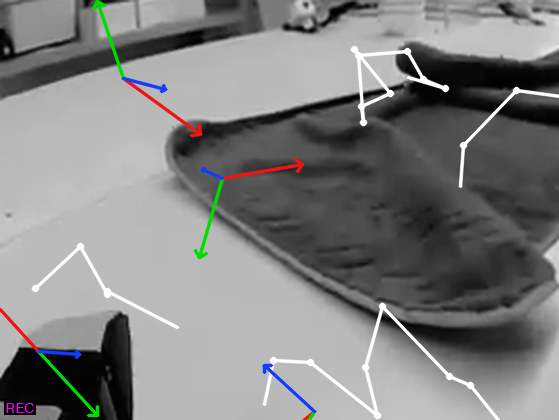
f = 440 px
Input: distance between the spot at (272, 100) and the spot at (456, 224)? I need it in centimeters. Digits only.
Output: 37.3
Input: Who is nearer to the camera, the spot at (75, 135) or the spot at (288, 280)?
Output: spot at (288, 280)
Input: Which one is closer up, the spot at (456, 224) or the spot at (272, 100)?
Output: spot at (456, 224)
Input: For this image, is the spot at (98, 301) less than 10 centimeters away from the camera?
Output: no
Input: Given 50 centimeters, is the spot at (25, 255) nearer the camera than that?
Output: yes
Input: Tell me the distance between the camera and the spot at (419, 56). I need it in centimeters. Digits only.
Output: 47.0
